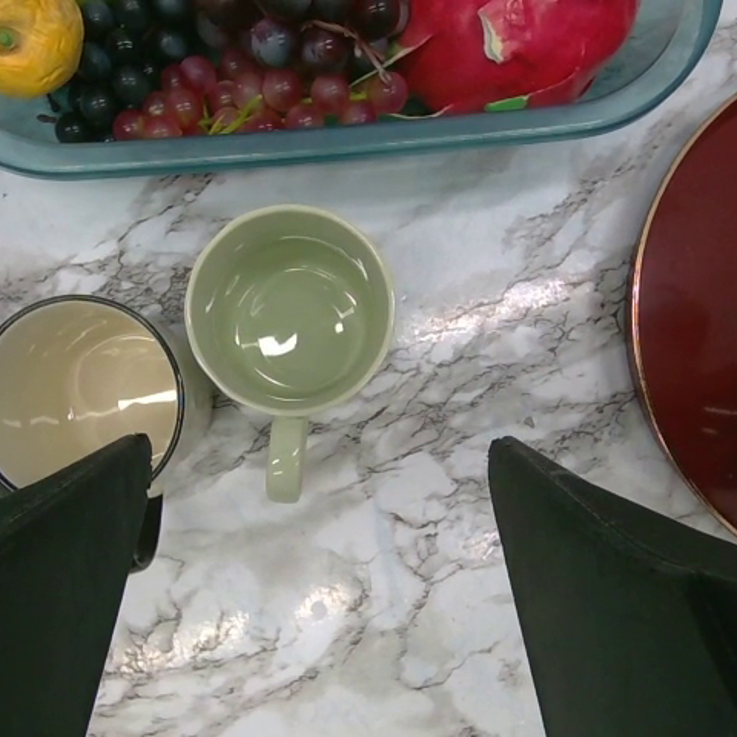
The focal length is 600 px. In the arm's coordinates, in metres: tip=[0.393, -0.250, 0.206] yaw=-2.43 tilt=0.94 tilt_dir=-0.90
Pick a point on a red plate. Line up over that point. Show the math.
Red plate: pixel (730, 310)
Going straight down, the gripper lands at: (314, 432)
Gap right in the picture: about 0.238 m
Gap up in the picture: about 0.067 m
Picture right, in the arm's axes = (cos(yaw), sin(yaw)) = (cos(-2.43), sin(-2.43)) = (-0.757, -0.653)
Picture up, in the arm's axes = (-sin(yaw), cos(yaw)) = (0.653, -0.757)
Move = gap right * picture right + gap up * picture up = 0.238 * (-0.757, -0.653) + 0.067 * (0.653, -0.757) = (-0.136, -0.206) m
New position = tip + move = (0.393, -0.250) + (-0.136, -0.206) = (0.257, -0.456) m
Length of the move = sqrt((-0.136)^2 + (-0.206)^2) = 0.247 m
Lined up already (within 0.02 m)? 0.247 >= 0.02, so no
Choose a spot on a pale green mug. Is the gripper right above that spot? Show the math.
Pale green mug: pixel (289, 295)
Going straight down, the gripper lands at: (314, 432)
Gap right in the picture: about -0.013 m
Gap up in the picture: about 0.075 m
Picture right, in the arm's axes = (cos(yaw), sin(yaw)) = (cos(-2.43), sin(-2.43)) = (-0.757, -0.653)
Picture up, in the arm's axes = (-sin(yaw), cos(yaw)) = (0.653, -0.757)
Move = gap right * picture right + gap up * picture up = -0.013 * (-0.757, -0.653) + 0.075 * (0.653, -0.757) = (0.059, -0.048) m
New position = tip + move = (0.393, -0.250) + (0.059, -0.048) = (0.452, -0.298) m
Length of the move = sqrt(0.059^2 + (-0.048)^2) = 0.076 m
Lined up (within 0.02 m)? 0.076 >= 0.02, so no
